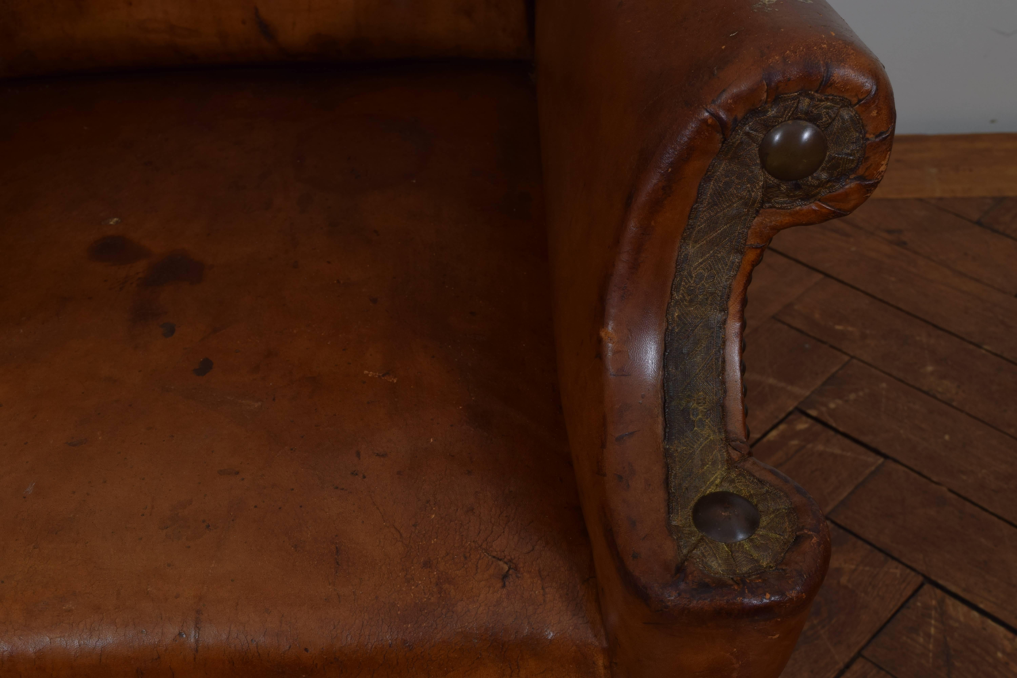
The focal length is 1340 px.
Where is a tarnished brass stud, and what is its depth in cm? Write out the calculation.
Location: (793, 149)
Opposite edges: (762, 163), (825, 136)
Apparent size = √((825 − 762)² + (163 − 136)²) = 69 px
Actual size ≈ 3.8 cm
Distance from the camera = focal length × actual size ÷ apparent size = 1340 × 3.8 ÷ 69 = 73.8 cm
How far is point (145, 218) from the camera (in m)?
1.03
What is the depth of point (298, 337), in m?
0.94
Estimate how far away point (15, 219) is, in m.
1.04
